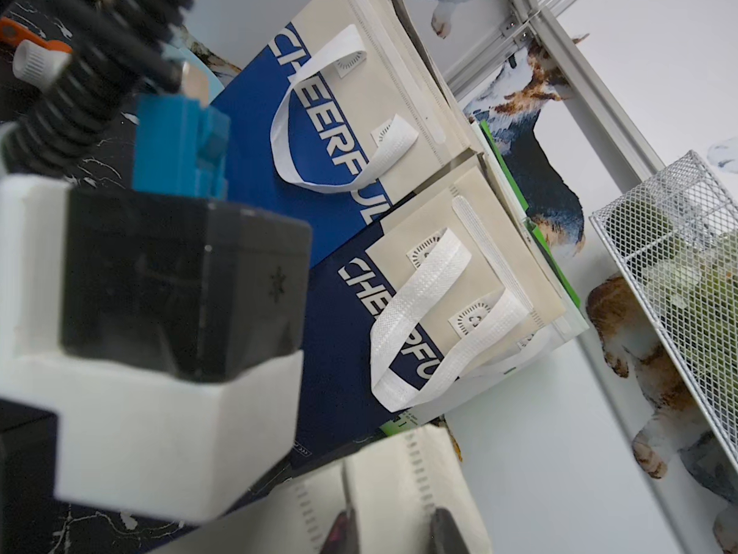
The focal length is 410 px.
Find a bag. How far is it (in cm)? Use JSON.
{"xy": [432, 297], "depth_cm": 26.8}
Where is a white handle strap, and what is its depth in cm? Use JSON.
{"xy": [346, 44], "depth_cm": 35.4}
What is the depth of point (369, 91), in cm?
36.6
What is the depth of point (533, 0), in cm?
63.3
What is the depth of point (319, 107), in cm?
38.0
